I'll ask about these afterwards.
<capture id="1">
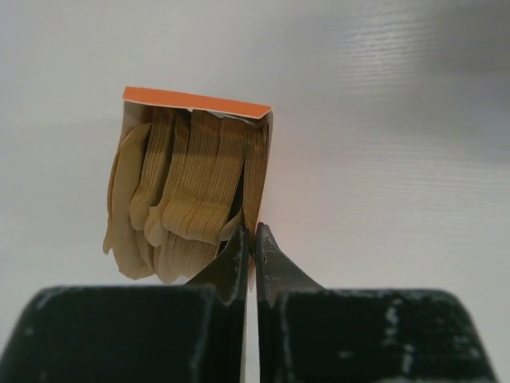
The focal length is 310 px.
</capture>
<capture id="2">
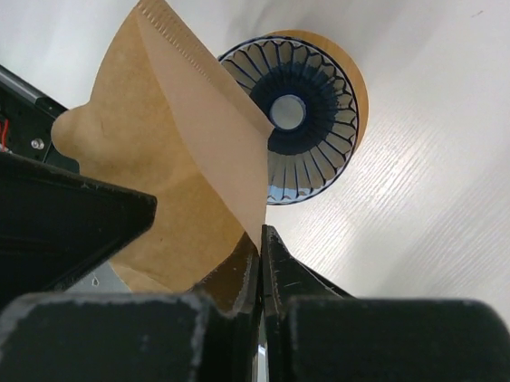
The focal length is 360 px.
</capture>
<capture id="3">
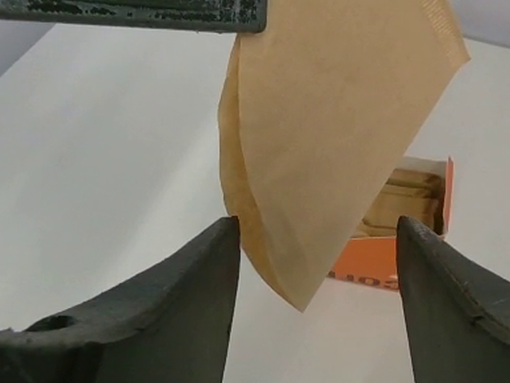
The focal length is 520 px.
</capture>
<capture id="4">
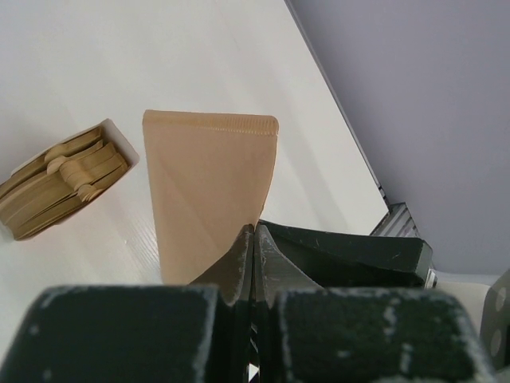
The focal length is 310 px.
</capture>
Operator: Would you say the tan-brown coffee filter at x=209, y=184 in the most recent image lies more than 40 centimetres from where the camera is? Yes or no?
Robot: No
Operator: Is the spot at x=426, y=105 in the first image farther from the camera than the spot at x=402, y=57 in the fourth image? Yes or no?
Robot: No
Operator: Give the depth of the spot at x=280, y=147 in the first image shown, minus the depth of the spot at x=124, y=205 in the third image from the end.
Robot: 10 centimetres
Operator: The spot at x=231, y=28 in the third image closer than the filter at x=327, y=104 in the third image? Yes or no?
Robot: Yes
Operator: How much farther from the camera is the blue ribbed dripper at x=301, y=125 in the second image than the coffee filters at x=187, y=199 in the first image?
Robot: 11 centimetres
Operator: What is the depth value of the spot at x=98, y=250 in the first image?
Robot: 27 centimetres
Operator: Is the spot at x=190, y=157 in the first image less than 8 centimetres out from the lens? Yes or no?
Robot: No
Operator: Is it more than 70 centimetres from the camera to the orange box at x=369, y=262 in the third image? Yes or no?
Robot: No
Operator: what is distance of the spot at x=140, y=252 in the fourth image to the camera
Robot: 43 centimetres
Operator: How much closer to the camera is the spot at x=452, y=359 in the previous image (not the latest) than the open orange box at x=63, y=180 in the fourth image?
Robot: 23 centimetres
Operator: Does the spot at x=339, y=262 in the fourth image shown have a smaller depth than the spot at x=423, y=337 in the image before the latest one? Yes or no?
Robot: No
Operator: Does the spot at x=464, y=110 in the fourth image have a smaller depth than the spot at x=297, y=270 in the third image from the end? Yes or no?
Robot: No
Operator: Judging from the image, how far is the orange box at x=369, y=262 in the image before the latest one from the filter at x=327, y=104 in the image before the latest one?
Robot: 25 centimetres
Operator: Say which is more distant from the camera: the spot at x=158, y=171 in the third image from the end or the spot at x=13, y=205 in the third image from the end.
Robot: The spot at x=158, y=171 in the third image from the end
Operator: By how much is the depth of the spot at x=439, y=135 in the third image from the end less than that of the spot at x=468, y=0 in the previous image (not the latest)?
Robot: 19 centimetres
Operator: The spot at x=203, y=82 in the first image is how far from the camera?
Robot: 24 centimetres
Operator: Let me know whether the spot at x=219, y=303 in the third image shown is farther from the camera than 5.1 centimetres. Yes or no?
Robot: Yes
